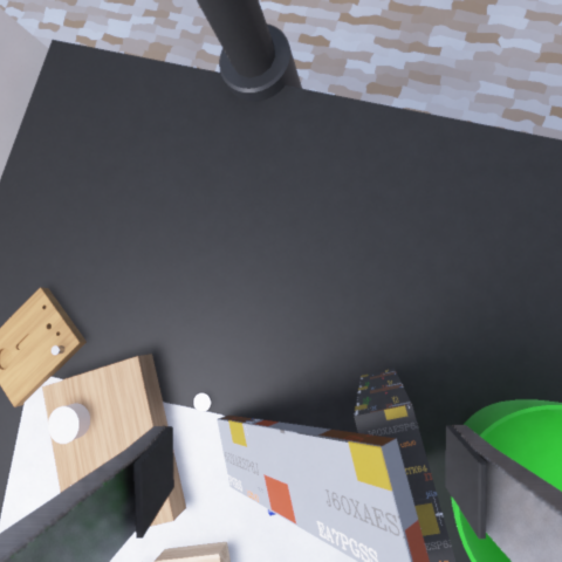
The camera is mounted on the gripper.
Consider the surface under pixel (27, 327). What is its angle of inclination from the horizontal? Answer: ~0 deg.
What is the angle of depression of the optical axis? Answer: ~75 deg.
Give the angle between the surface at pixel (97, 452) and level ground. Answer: ~0 deg.
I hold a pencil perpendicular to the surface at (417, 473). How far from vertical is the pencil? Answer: ~0 deg.
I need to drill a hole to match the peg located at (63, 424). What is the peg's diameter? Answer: ~0.039 metres.
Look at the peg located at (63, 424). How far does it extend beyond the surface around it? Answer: ~0.017 metres.
